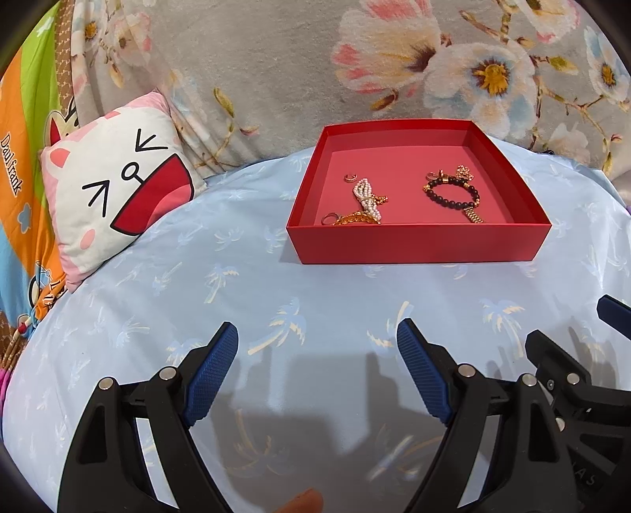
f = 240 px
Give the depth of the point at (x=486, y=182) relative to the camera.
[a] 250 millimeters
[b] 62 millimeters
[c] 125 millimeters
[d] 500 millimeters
a
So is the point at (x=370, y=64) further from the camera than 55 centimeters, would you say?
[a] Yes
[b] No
b
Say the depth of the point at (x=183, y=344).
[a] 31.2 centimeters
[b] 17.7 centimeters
b
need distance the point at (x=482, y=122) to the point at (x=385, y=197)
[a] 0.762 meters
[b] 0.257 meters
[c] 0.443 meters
b
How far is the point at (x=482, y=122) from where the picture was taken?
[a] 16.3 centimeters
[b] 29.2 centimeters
b
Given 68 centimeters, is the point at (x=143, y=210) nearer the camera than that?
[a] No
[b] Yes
b
